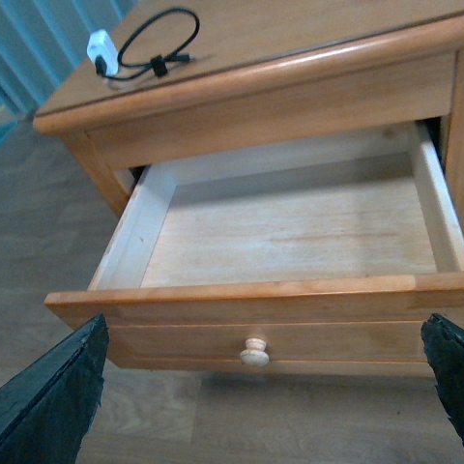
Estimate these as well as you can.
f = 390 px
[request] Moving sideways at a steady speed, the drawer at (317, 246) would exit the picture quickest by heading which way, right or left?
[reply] right
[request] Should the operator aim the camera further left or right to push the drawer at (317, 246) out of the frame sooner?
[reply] left
